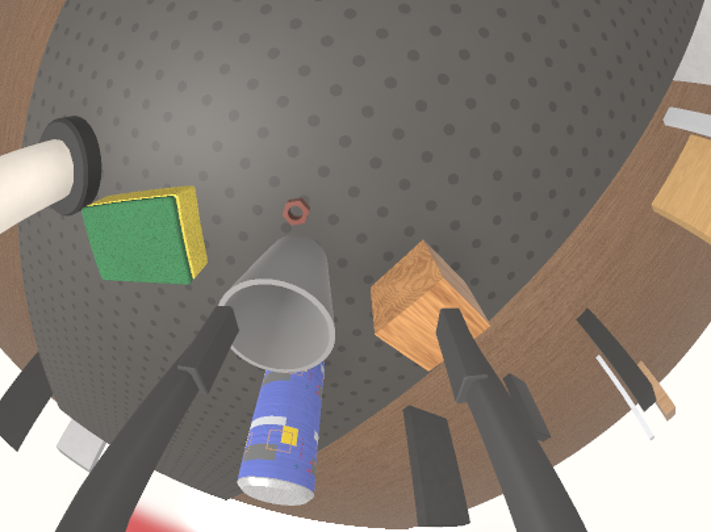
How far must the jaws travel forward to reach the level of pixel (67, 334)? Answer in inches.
4.0 inches
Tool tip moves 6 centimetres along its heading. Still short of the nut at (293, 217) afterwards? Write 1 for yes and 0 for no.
1
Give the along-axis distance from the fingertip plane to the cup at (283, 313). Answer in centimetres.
7.9 centimetres
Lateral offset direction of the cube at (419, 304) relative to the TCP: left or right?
Right
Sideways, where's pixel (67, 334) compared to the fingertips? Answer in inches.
Left: 16.0 inches
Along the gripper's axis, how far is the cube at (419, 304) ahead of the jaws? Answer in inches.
2.3 inches
